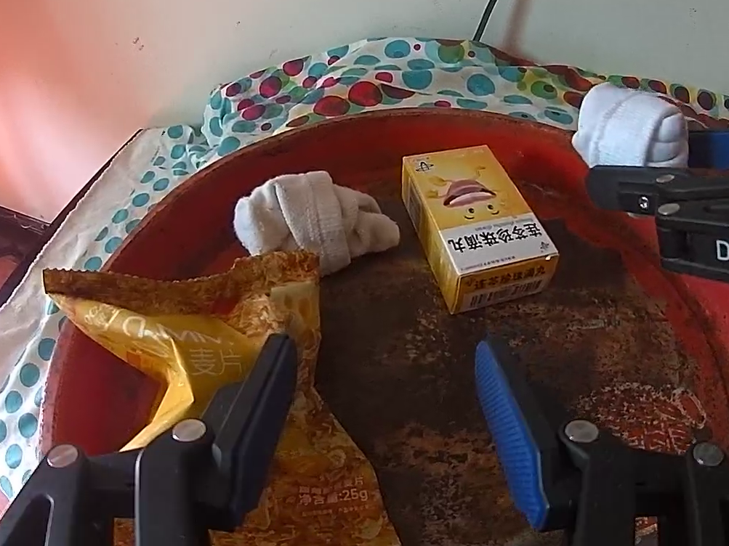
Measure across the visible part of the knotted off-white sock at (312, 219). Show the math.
Real span ≈ 7.7 cm
Endpoints: (240, 199), (398, 243)
Span in the image = √((398 - 240)² + (243 - 199)²) = 164 px
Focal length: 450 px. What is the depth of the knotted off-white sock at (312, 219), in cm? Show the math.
Distance = focal length × real span / span in the image = 450 × 7.7 / 164 = 21.1 cm
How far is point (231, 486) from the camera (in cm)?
6.2
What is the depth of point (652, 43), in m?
0.351
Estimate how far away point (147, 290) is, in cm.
14.0
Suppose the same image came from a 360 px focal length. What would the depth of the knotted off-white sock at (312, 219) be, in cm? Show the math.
Distance = focal length × real span / span in the image = 360 × 7.7 / 164 = 16.9 cm
